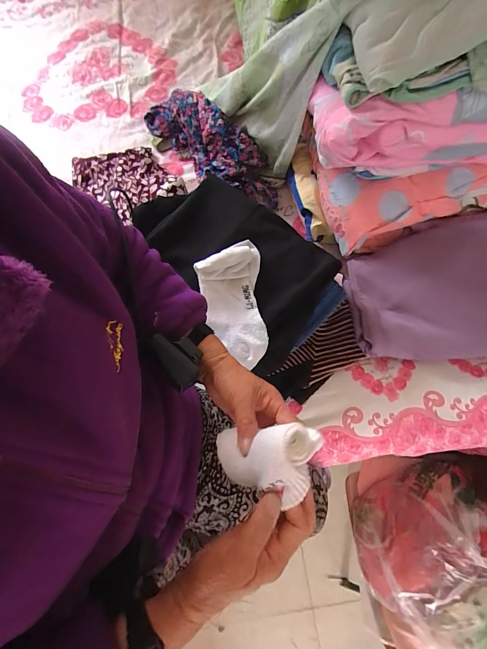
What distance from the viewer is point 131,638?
27.4 cm

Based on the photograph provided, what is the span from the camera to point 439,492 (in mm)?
695

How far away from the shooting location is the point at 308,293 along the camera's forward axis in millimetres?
536

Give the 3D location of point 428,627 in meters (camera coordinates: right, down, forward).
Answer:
(0.363, 0.596, 0.631)

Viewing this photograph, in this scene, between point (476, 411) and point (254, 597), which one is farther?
point (254, 597)

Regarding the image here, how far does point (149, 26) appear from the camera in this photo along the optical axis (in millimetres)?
976

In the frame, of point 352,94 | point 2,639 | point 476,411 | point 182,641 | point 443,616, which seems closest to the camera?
point 2,639

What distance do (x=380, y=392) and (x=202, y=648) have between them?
1.065 metres

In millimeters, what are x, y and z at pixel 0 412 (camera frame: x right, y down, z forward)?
(-145, 52, 192)

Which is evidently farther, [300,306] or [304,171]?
[304,171]

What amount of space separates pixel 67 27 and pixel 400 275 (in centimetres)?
121.4

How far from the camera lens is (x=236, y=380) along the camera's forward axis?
362mm

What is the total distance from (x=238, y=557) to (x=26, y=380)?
0.218m

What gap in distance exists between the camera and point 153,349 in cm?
35.8

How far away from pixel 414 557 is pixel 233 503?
1.415ft

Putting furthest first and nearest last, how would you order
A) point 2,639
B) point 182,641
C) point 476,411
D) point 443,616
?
point 443,616 > point 476,411 > point 182,641 > point 2,639

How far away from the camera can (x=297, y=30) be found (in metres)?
0.468

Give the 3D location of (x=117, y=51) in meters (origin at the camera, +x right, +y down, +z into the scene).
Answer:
(-0.364, -0.790, 0.930)

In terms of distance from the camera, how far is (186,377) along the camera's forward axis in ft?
1.172

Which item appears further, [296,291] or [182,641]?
[296,291]

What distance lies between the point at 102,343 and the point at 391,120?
19.11 inches

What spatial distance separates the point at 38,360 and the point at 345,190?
579 mm

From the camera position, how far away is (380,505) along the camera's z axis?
717mm
